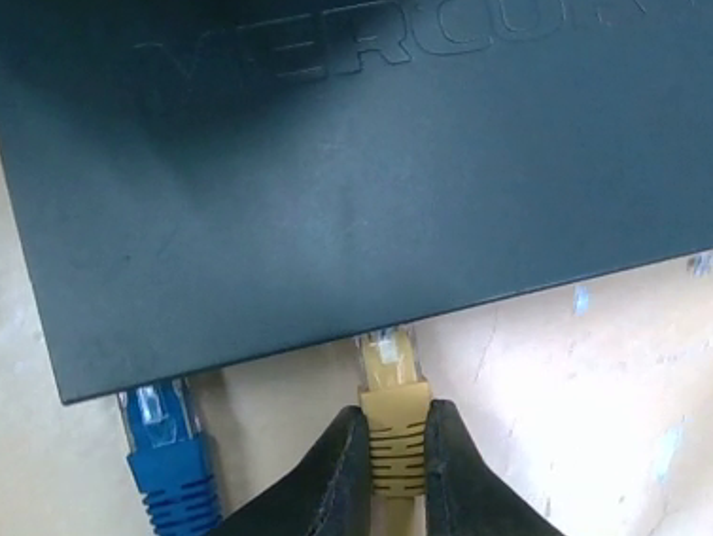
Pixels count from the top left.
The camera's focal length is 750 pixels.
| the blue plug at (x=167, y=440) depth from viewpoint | 13.9 centimeters |
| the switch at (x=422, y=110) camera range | 13.2 centimeters |
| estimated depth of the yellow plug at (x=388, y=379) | 14.1 centimeters |
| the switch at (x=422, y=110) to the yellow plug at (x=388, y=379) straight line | 4.9 centimeters |
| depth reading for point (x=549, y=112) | 13.2 centimeters |
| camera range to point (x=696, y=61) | 13.2 centimeters |
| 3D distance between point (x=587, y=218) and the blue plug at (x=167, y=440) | 8.6 centimeters |
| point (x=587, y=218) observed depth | 13.1 centimeters |
